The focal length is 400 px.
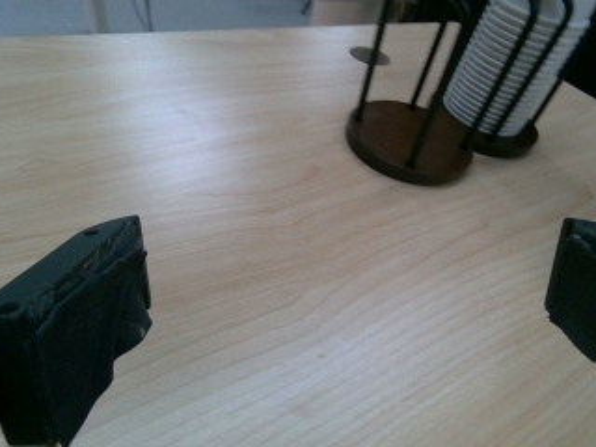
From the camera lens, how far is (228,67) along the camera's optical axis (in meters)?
0.388

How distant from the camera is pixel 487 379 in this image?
203 millimetres

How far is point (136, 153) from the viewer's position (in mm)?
279

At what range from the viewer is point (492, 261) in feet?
0.863

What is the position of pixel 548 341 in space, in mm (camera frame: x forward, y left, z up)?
(225, -142, -67)

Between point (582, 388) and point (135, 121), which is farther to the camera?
point (135, 121)

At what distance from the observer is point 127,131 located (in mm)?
295

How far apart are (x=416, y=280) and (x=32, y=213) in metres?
0.225

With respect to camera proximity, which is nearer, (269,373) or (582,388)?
(269,373)

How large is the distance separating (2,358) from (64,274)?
0.55 inches

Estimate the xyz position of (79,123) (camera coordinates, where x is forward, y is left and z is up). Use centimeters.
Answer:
(29.1, 15.8, 7.2)

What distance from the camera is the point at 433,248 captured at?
0.860 feet

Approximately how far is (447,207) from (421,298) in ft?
0.302

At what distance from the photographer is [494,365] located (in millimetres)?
209

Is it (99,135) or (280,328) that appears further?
(99,135)

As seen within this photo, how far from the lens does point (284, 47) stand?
44.5cm

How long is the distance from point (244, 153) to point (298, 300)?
0.130 meters
